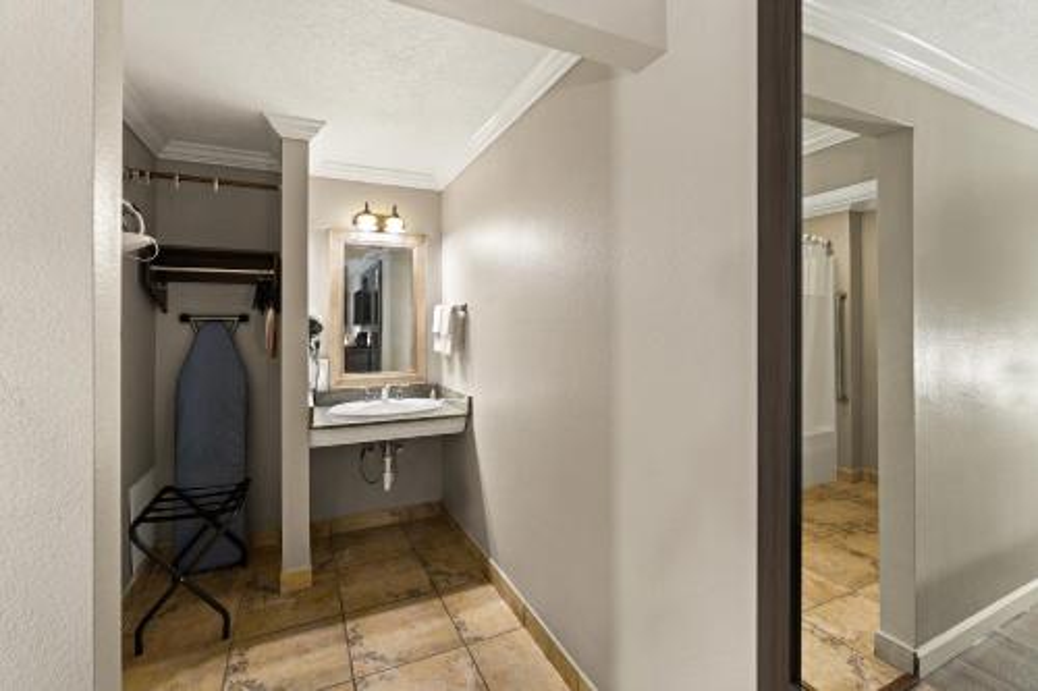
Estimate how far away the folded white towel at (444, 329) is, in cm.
309.2
